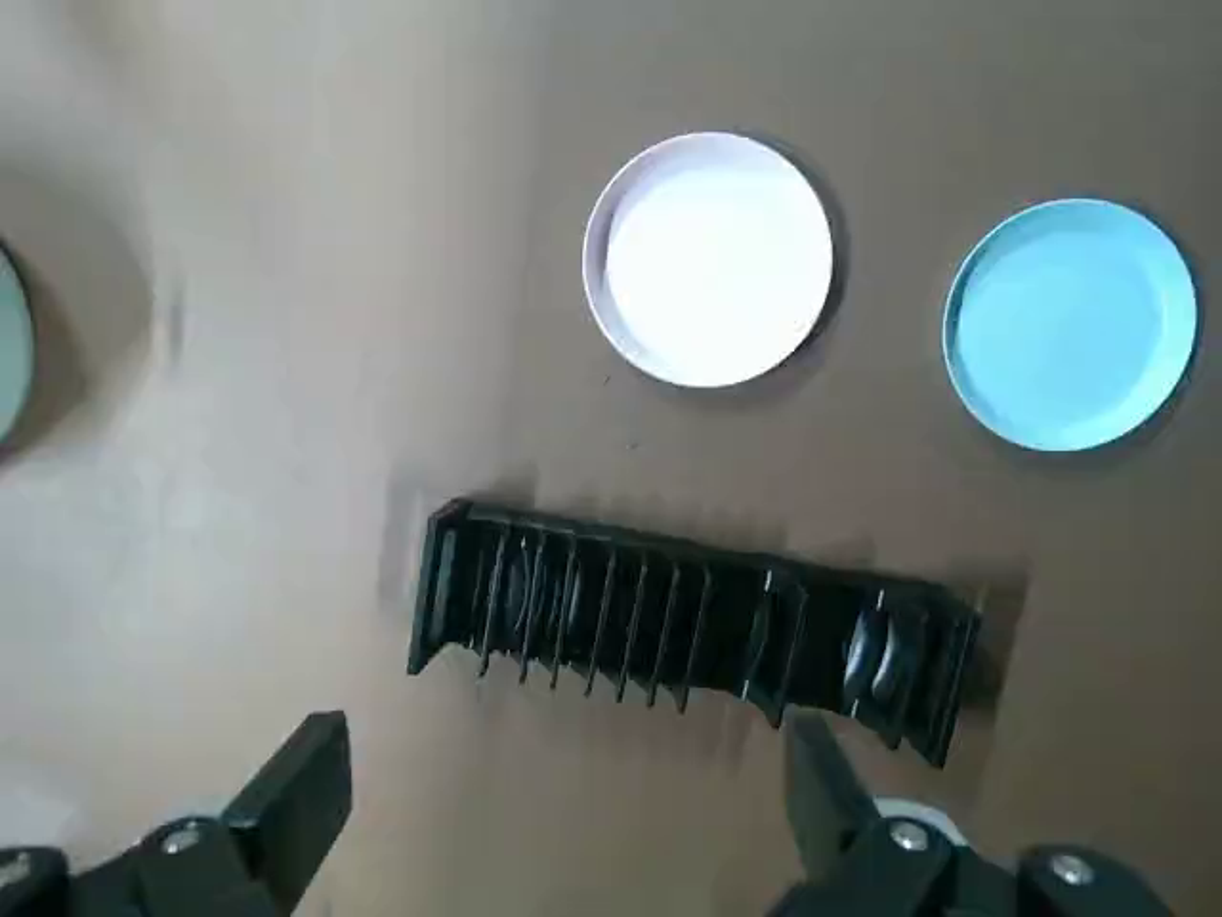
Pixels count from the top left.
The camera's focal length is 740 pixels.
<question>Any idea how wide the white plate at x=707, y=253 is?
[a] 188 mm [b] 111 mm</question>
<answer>a</answer>
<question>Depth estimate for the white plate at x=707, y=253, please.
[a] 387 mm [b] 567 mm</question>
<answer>b</answer>
